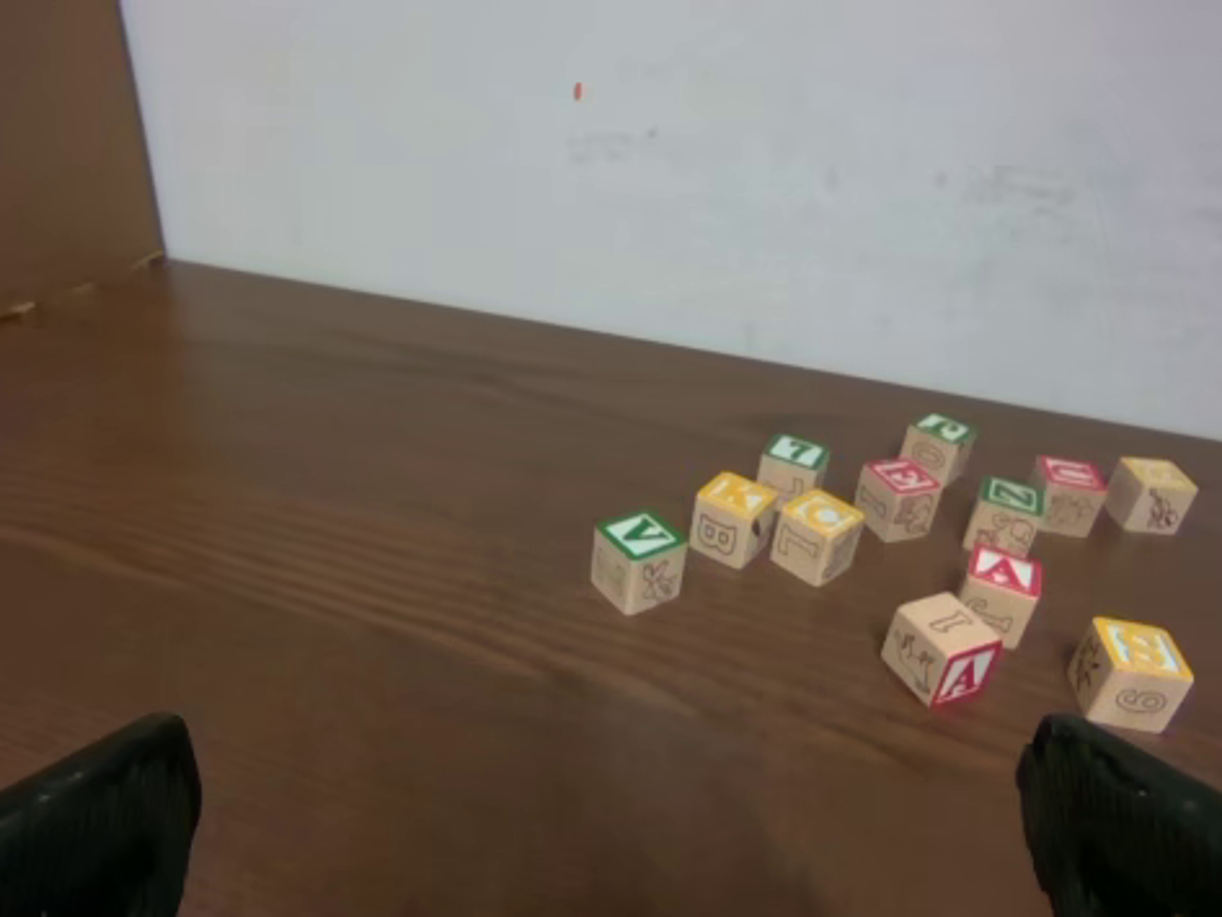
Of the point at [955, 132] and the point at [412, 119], the point at [412, 119] is lower.
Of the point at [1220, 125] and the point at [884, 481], the point at [884, 481] is lower.
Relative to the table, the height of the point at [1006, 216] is 4.9 inches.
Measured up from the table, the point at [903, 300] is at 2.3 inches.
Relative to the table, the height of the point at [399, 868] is 0.0 inches.
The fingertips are 6.5 inches off the table.
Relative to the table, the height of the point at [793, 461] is 1.2 inches.
